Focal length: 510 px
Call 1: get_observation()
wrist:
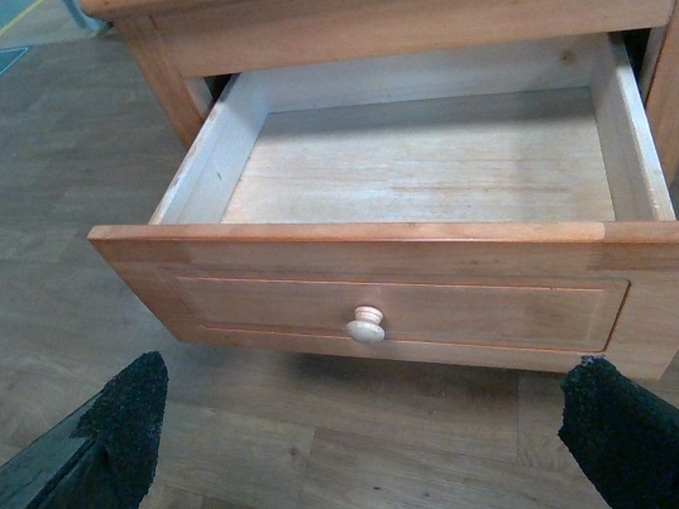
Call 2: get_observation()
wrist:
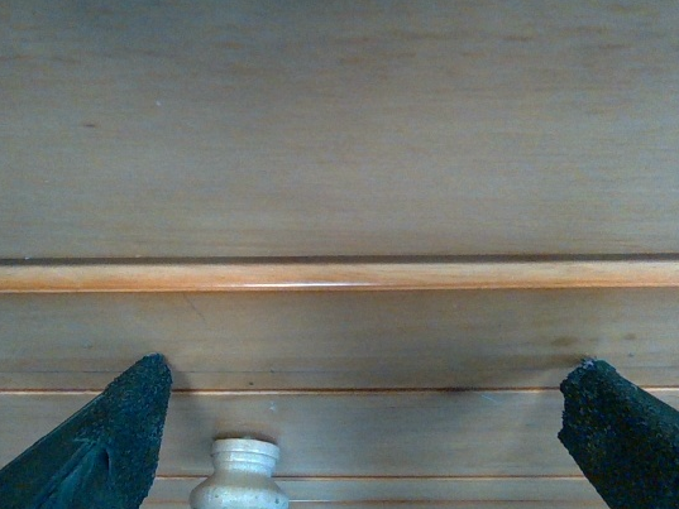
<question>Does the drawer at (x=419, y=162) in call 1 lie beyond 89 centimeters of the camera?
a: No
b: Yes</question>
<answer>a</answer>
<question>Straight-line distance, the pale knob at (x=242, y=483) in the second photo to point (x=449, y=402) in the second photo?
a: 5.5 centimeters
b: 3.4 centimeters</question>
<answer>a</answer>
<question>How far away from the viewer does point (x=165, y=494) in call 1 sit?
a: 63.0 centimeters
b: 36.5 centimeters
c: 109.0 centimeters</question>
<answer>a</answer>
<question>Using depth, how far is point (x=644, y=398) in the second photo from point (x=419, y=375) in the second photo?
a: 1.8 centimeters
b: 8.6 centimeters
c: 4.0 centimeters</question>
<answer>c</answer>
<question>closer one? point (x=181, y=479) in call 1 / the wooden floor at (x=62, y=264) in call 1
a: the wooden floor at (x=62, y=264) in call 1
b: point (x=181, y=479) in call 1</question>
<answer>b</answer>
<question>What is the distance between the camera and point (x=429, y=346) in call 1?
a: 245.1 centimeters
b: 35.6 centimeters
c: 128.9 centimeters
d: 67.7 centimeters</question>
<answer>b</answer>
